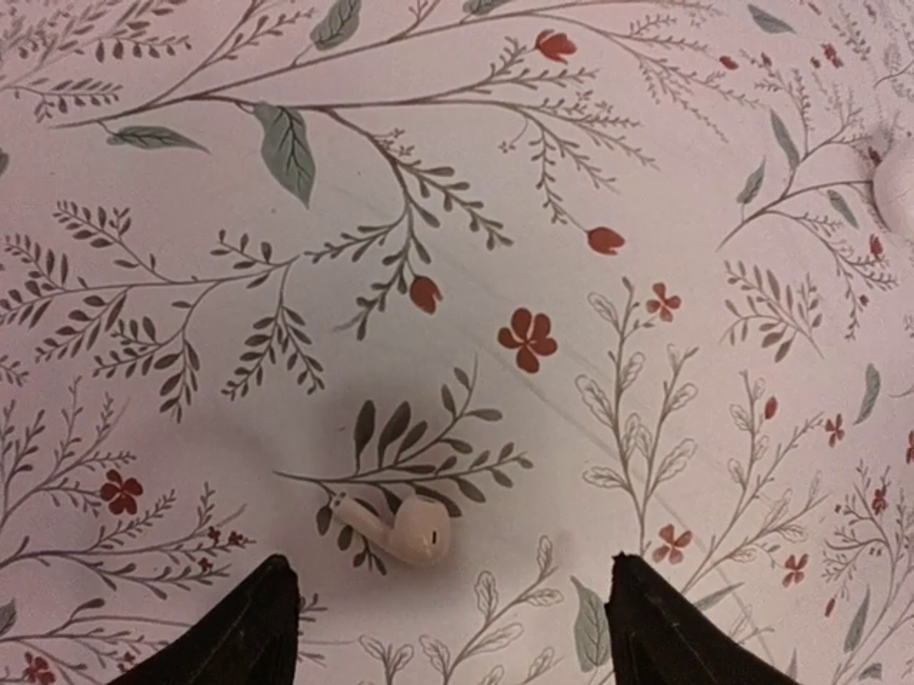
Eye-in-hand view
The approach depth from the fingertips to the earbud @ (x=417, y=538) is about 1.8 cm.
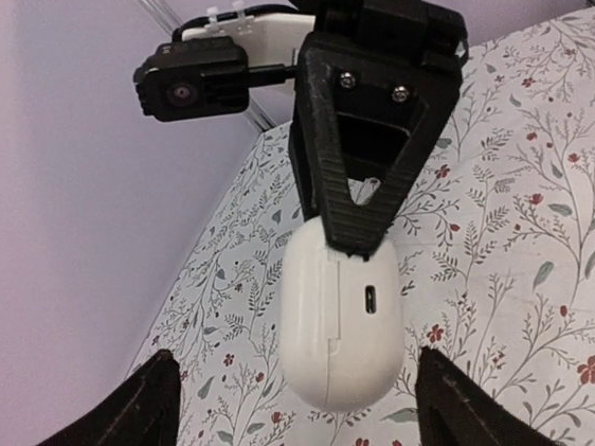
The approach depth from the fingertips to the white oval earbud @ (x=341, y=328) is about 0.7 cm.
